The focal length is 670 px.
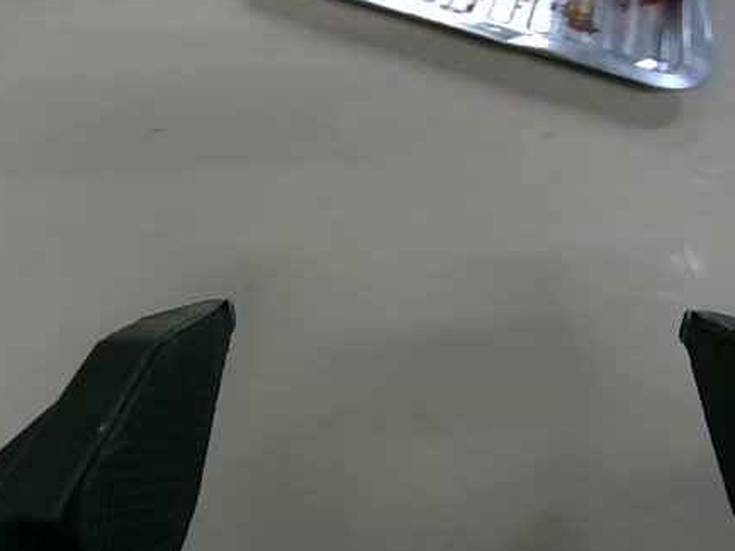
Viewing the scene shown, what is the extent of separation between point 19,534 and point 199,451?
31 mm

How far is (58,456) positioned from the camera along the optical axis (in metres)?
0.062

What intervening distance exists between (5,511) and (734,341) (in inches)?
3.33

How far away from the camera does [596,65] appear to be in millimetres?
191

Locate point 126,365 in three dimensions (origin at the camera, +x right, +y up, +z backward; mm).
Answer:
(-25, -10, -73)

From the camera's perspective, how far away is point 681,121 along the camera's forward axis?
18.4cm

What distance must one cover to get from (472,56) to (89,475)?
0.547 ft

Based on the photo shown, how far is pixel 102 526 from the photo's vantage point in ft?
0.207

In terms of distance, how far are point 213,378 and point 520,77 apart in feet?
0.448

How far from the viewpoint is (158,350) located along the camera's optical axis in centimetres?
7.6

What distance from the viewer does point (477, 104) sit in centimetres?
18.4

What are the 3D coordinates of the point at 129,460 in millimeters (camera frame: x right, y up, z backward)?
(-24, -19, -68)

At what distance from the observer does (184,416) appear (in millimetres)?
82

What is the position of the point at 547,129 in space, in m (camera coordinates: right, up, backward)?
(0.049, 0.040, -0.179)

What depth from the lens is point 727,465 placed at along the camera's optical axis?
0.084 metres

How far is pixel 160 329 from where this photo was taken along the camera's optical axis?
0.268ft
